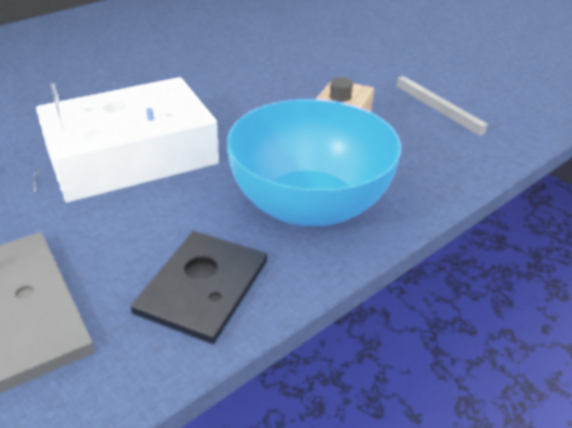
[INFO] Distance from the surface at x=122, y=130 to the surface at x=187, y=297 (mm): 273 mm
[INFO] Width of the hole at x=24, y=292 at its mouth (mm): 19 mm
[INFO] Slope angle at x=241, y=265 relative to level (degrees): 0°
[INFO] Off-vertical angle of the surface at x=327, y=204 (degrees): 8°
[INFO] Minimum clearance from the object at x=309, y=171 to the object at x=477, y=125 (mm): 209 mm
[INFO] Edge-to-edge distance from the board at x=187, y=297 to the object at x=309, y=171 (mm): 47 mm
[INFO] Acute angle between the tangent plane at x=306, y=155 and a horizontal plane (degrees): 46°
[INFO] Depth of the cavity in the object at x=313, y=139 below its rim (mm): 84 mm
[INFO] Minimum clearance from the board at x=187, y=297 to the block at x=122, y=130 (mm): 136 mm
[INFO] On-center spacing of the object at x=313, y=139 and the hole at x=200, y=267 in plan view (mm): 191 mm
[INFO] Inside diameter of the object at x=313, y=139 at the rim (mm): 201 mm
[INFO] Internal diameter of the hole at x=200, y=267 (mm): 37 mm
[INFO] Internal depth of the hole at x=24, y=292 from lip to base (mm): 5 mm
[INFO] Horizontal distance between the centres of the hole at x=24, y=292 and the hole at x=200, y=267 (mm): 183 mm
